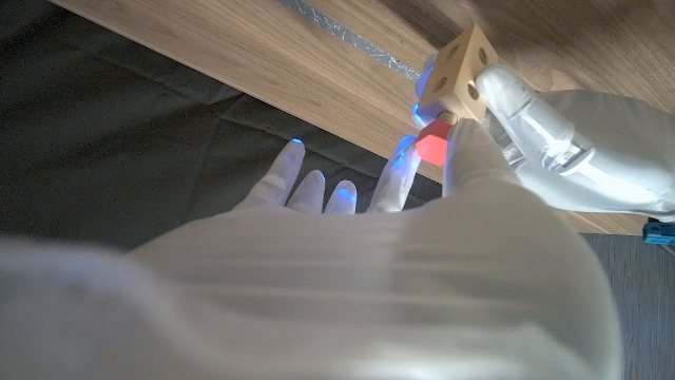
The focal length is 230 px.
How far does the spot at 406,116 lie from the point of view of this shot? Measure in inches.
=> About 16 inches.
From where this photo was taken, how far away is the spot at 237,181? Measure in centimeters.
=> About 46 centimeters.
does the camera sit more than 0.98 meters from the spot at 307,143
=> No.
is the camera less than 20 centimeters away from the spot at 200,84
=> No.
